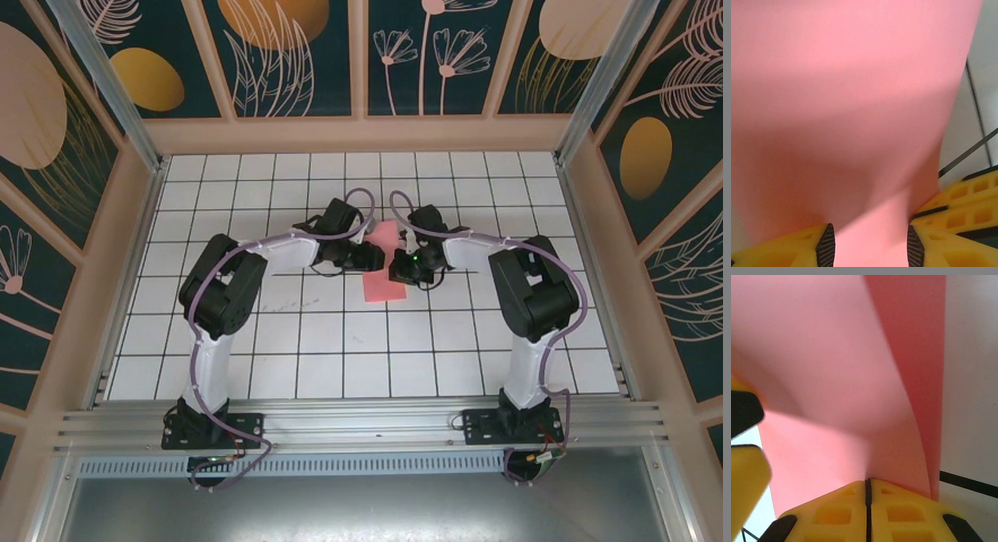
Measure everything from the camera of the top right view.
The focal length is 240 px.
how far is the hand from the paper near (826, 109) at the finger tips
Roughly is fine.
2 inches
